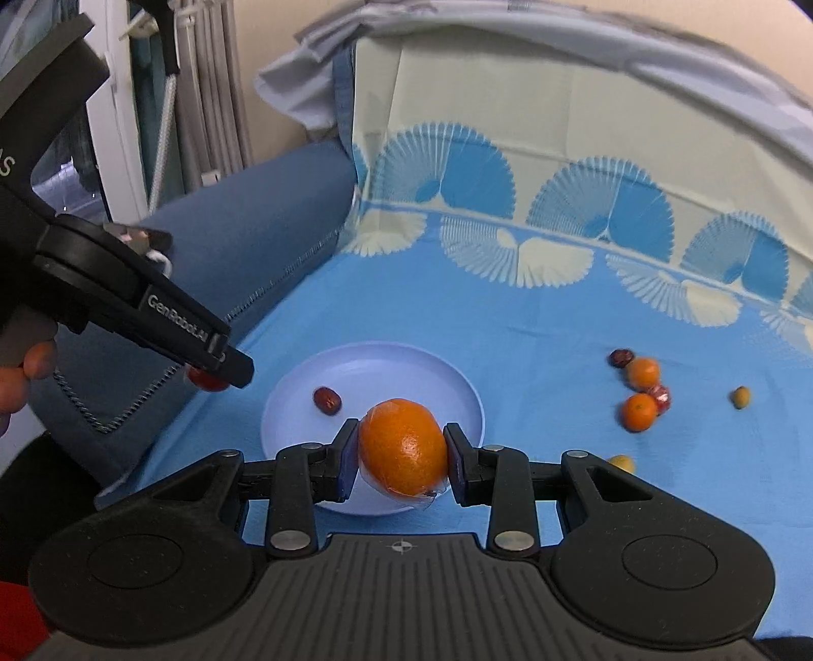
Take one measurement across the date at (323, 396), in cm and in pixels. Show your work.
Physical size ~ 3.1 cm
Endpoints: (315, 389), (338, 411)
Apparent size = sqrt((338 - 315)**2 + (411 - 389)**2) = 32 px
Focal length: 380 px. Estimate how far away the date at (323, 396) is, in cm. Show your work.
Depth = focal length * physical size / apparent size = 380 * 3.1 / 32 = 36.8 cm
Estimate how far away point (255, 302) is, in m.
0.464
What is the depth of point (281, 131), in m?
0.906
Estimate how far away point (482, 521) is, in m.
0.267
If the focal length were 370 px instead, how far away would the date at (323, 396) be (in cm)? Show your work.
Depth = focal length * physical size / apparent size = 370 * 3.1 / 32 = 35.8 cm
